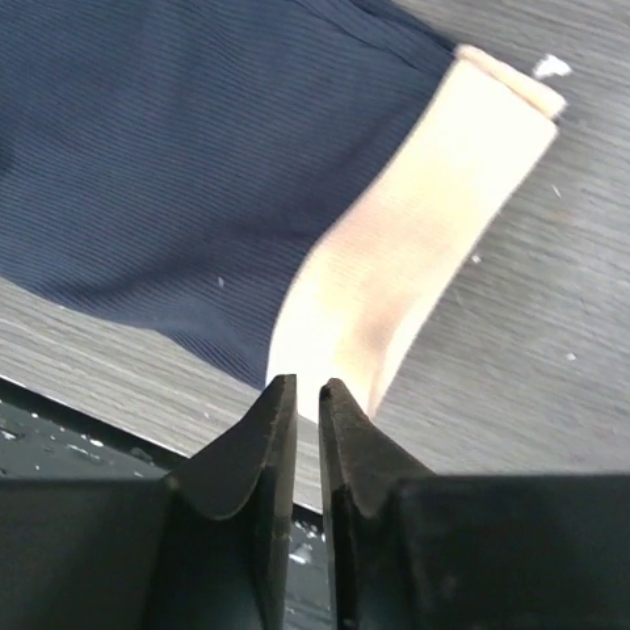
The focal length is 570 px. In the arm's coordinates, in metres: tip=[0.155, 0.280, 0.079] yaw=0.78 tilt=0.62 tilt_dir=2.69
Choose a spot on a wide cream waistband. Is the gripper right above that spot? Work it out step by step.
Wide cream waistband: pixel (382, 263)
Spot straight below the gripper: (337, 337)
Error right in the picture ≈ 0.014 m
Error up in the picture ≈ 0.026 m
Picture right, in the arm's axes = (cos(yaw), sin(yaw)) = (cos(0.78), sin(0.78)) = (0.711, 0.703)
Picture up, in the arm's axes = (-sin(yaw), cos(yaw)) = (-0.703, 0.711)
Move = error right × picture right + error up × picture up = 0.014 × (0.711, 0.703) + 0.026 × (-0.703, 0.711) = (-0.008, 0.028) m
Target = tip + move = (0.155, 0.280) + (-0.008, 0.028) = (0.147, 0.308) m
Distance to move = √((-0.008)² + 0.028²) = 0.029 m
Lined up (within 0.02 m)? 0.029 ≥ 0.02, so no
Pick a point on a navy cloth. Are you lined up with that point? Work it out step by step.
Navy cloth: pixel (185, 125)
Spot straight below the gripper: (337, 337)
Error right in the picture ≈ -0.055 m
Error up in the picture ≈ 0.070 m
Picture right, in the arm's axes = (cos(yaw), sin(yaw)) = (cos(0.78), sin(0.78)) = (0.711, 0.703)
Picture up, in the arm's axes = (-sin(yaw), cos(yaw)) = (-0.703, 0.711)
Move = error right × picture right + error up × picture up = -0.055 × (0.711, 0.703) + 0.070 × (-0.703, 0.711) = (-0.088, 0.011) m
Target = tip + move = (0.155, 0.280) + (-0.088, 0.011) = (0.067, 0.291) m
Distance to move = √((-0.088)² + 0.011²) = 0.089 m
Lined up (within 0.02 m)? 0.089 ≥ 0.02, so no
